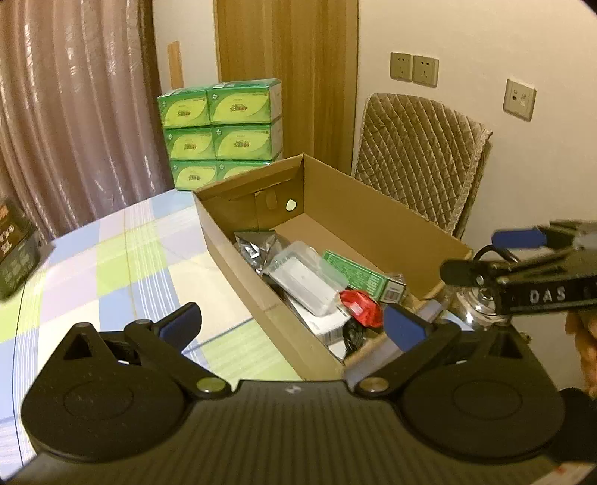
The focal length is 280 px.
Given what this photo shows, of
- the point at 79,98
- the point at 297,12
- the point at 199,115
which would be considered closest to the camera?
the point at 199,115

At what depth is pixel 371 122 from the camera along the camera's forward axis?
2.674ft

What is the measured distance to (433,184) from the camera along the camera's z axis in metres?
0.71

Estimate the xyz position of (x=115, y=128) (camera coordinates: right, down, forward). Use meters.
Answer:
(-0.896, -0.553, 1.111)

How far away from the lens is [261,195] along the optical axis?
46.8 centimetres

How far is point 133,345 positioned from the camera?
0.07m

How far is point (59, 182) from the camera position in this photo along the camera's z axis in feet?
3.37

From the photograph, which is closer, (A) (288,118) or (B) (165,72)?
(A) (288,118)

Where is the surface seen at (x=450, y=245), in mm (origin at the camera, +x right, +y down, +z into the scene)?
(188, 9, 298)

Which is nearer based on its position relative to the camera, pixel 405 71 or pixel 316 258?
pixel 316 258

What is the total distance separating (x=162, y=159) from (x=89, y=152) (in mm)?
420

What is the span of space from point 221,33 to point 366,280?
2.090 ft

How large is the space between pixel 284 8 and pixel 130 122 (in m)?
0.99

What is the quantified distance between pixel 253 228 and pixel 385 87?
0.66 m

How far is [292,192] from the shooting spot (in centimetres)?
51.4

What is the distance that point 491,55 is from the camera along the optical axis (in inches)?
17.88

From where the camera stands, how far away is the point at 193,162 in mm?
600

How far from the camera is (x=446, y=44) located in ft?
1.77

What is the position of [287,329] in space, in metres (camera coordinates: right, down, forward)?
(-0.006, 0.086, 0.253)

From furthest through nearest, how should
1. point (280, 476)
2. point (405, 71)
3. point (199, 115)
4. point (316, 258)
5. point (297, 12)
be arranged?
1. point (405, 71)
2. point (297, 12)
3. point (199, 115)
4. point (316, 258)
5. point (280, 476)

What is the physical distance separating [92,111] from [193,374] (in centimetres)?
148.5

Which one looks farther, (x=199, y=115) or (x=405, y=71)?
(x=405, y=71)

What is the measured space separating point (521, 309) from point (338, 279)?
221 millimetres
